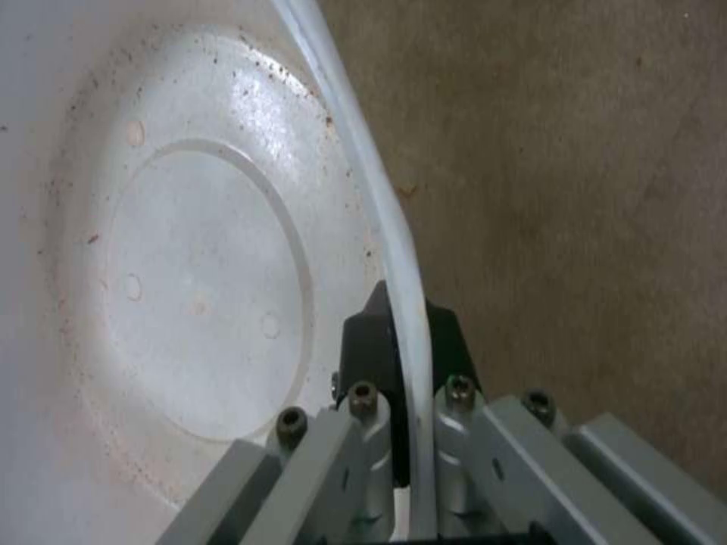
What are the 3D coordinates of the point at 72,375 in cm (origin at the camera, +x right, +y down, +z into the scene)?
(-16.3, 4.2, 20.4)

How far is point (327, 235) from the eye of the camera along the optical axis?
0.172 metres

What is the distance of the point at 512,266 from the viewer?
26.78 inches

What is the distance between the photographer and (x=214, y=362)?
0.199 metres

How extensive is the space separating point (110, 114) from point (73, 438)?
134 mm

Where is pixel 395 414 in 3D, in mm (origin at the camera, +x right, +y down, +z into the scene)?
(9, 28, 99)

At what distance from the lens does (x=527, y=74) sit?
60.5 centimetres

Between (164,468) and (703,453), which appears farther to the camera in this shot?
(703,453)

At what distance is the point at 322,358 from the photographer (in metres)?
0.183

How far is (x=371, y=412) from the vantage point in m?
0.094

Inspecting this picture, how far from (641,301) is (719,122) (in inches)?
8.70

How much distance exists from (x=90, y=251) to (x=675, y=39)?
2.373 ft

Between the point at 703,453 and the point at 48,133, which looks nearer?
the point at 48,133

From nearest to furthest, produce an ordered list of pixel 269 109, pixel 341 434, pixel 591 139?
pixel 341 434 < pixel 269 109 < pixel 591 139

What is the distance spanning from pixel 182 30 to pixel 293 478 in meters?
0.163

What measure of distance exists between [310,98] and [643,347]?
69.8 centimetres

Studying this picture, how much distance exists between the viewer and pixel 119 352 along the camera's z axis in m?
0.207

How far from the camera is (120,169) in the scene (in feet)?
0.626

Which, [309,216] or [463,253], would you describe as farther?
[463,253]

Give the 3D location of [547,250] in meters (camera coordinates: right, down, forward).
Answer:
(0.328, -0.033, 0.650)

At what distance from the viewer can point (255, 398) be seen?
198 mm

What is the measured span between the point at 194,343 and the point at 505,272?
0.607 metres

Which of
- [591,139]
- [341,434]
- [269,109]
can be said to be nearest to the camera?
[341,434]
